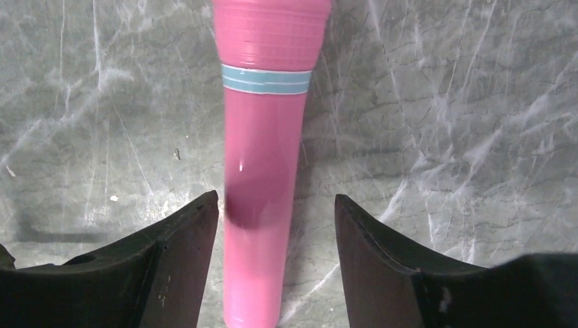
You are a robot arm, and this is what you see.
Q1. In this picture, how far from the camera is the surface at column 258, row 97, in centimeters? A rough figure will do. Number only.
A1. 13

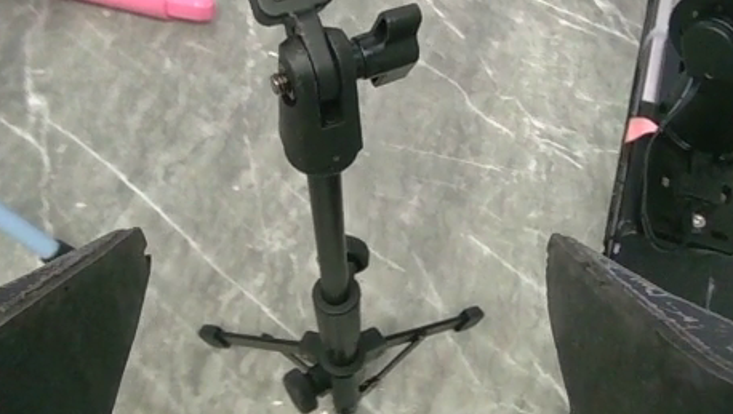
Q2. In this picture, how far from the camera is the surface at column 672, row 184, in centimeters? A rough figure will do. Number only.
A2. 47

